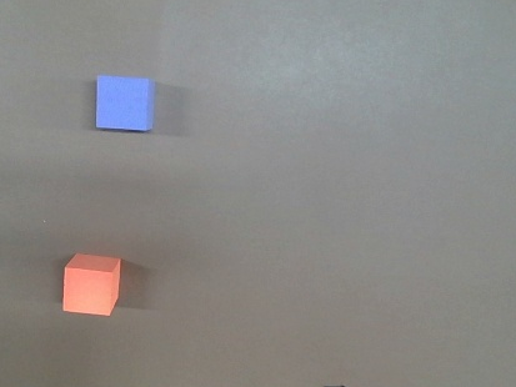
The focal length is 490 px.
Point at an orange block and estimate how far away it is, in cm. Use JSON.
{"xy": [91, 285], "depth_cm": 61.9}
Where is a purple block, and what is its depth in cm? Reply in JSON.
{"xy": [124, 102], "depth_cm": 56.6}
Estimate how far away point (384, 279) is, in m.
0.670
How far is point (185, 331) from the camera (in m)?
0.697
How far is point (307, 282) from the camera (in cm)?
67.4
